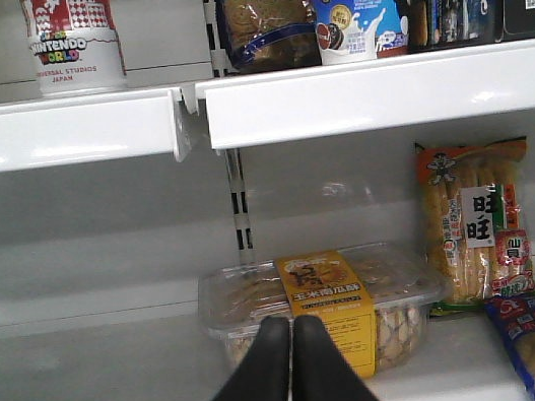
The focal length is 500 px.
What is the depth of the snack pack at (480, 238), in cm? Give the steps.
True span ~ 17.8 cm
Opposite edges: (470, 146), (487, 297)
Span in pixels = sqrt((487 - 470)**2 + (297 - 146)**2) = 152 px
Depth = focal length * true span / span in pixels = 500 * 17.8 / 152 = 58.6 cm
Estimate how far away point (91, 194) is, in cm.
61.7
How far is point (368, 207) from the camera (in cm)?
64.4
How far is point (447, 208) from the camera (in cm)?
58.7
